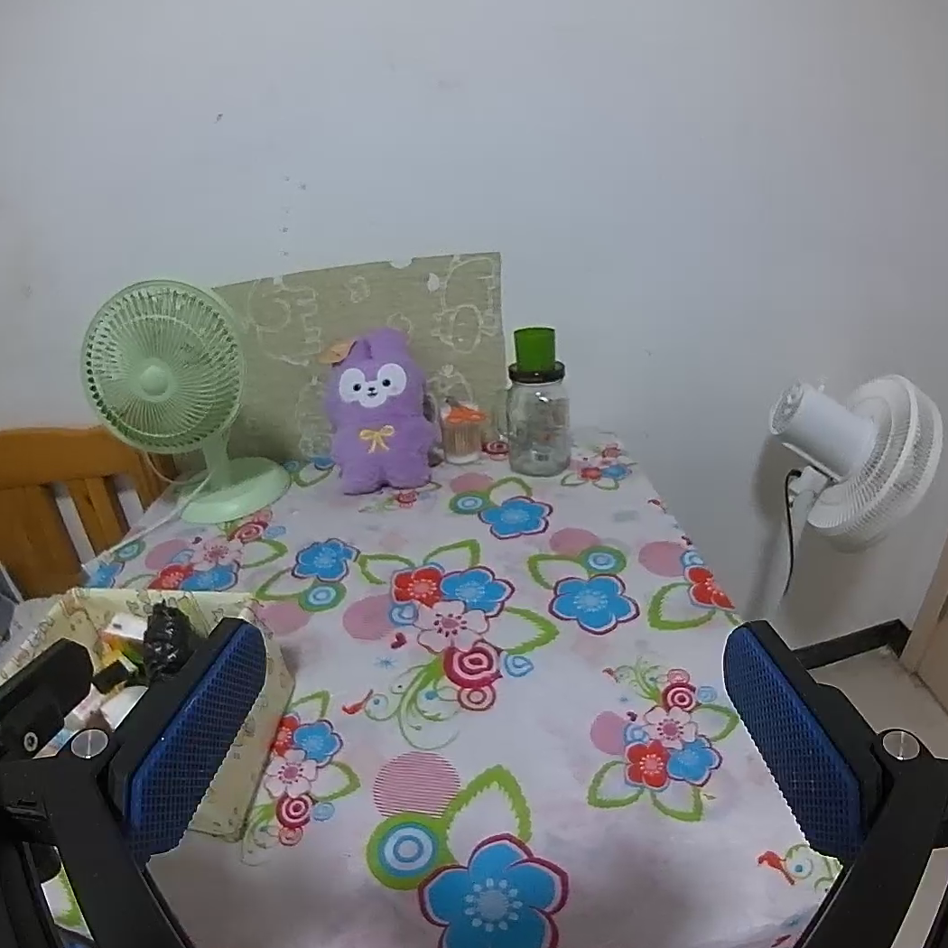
In the camera's image, would moving the purple plush straight to the left head it toward the white fan at column 870, row 448? no
Shifting my gaze from the white fan at column 870, row 448 to the purple plush in this shot, do my eyes move right or left? left
Of the two upright gridlines in a rule-of-thirds overlay, which one, left or right, is closer to the green fan at column 163, row 367? left
Say the green fan at column 163, row 367 is blown leftward. Does it drift toward the middle or the edge of the image? the edge
